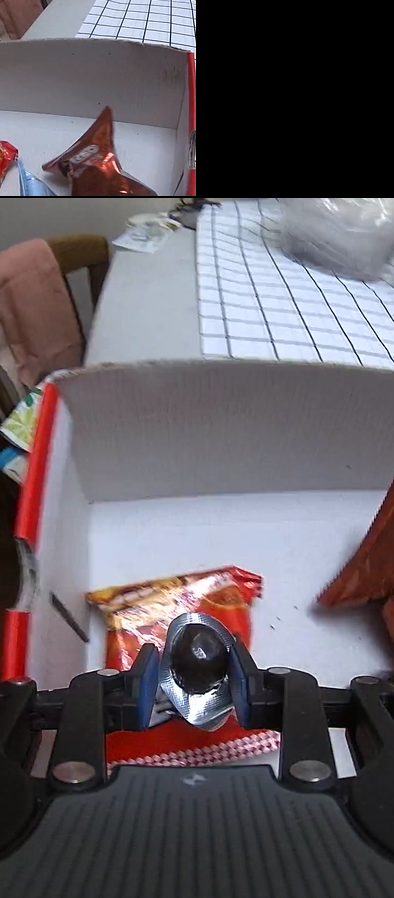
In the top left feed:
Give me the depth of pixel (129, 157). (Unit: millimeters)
Close to 274 mm.
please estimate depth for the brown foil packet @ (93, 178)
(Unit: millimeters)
Approximately 196 mm.
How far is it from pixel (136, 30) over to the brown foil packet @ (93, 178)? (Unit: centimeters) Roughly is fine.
Roughly 34 cm.
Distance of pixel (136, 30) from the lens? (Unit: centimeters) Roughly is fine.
47 cm from the camera.
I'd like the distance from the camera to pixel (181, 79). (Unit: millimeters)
Maybe 244 mm.
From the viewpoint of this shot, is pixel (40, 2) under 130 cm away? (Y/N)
Y.
